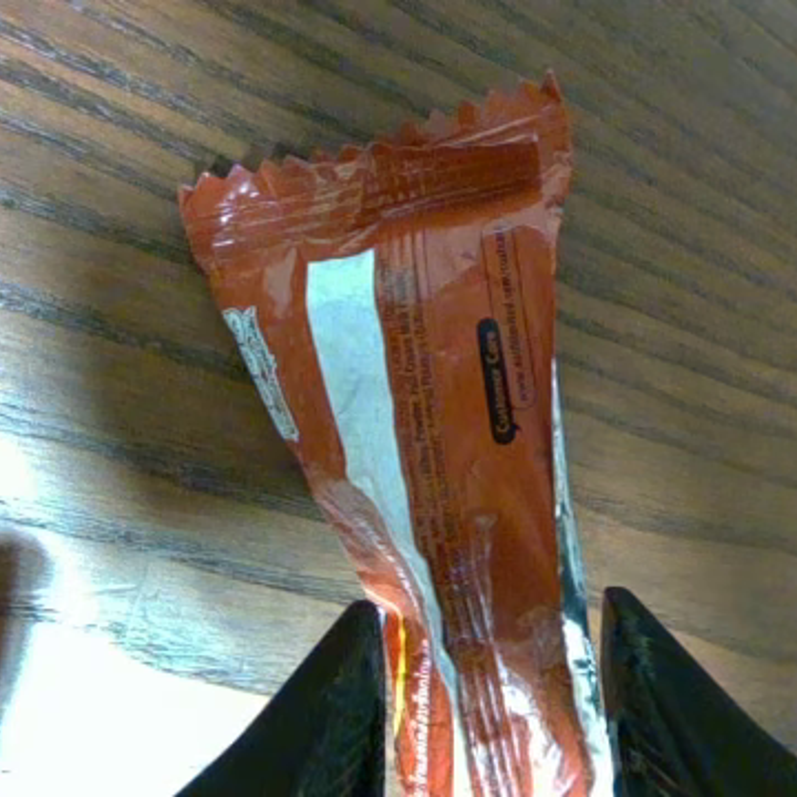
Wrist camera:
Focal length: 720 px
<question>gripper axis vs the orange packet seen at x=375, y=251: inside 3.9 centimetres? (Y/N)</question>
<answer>N</answer>
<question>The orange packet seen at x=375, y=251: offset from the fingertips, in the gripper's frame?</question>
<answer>1.2 centimetres left / 5.1 centimetres up / 1.3 centimetres forward</answer>
